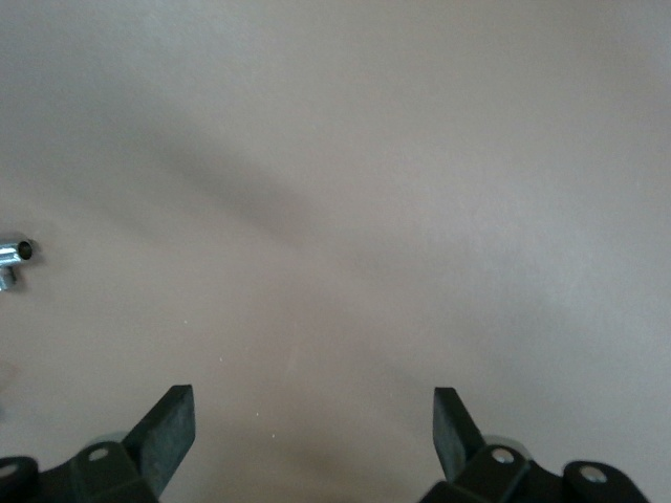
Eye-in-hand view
Measured at the fingertips, my distance to the metal fitting at [15, 252] is 27 cm.
